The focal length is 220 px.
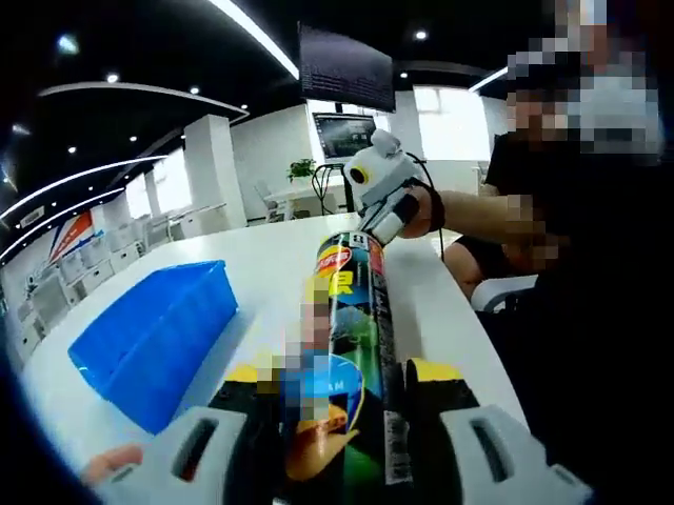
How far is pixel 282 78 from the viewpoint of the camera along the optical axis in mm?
2926

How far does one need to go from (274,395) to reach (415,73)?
4630 millimetres

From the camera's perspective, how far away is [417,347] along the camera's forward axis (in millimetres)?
184

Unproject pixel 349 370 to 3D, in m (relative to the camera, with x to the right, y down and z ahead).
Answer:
(0.002, 0.048, 0.085)

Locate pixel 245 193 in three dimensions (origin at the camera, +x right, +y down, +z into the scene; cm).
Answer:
(-230.7, -149.2, 471.3)

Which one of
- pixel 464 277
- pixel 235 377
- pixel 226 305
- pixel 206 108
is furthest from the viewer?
pixel 206 108

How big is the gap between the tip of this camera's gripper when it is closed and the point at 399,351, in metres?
0.09

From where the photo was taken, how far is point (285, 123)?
163.85 inches

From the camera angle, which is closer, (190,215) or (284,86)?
(190,215)

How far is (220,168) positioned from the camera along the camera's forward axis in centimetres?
365.3

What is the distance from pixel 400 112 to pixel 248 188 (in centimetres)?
374.3

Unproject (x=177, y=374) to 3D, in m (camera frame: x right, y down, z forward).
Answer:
(-0.158, 0.111, 0.143)

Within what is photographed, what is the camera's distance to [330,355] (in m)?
0.09

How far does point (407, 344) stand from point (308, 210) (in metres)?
2.48

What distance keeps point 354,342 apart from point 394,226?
15.4 cm

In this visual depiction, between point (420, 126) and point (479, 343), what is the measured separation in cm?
455.0

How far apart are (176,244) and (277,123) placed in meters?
4.50

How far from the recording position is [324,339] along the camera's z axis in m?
0.10

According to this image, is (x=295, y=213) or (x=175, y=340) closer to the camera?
(x=175, y=340)

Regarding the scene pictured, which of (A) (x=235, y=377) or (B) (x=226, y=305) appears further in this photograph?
(B) (x=226, y=305)

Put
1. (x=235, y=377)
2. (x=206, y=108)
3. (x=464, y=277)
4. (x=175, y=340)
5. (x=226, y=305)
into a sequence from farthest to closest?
(x=206, y=108) > (x=464, y=277) > (x=226, y=305) > (x=175, y=340) > (x=235, y=377)

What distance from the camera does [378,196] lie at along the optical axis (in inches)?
10.64

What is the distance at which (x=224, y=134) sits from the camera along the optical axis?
364.1 centimetres

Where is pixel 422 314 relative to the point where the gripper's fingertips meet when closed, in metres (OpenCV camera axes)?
(0.089, 0.013, 0.102)

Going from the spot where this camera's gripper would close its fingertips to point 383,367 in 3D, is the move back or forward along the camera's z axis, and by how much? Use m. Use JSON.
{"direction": "back", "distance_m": 0.033}

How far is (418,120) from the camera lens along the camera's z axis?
3.58m

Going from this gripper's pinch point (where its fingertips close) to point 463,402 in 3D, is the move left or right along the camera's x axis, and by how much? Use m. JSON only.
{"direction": "right", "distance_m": 0.045}
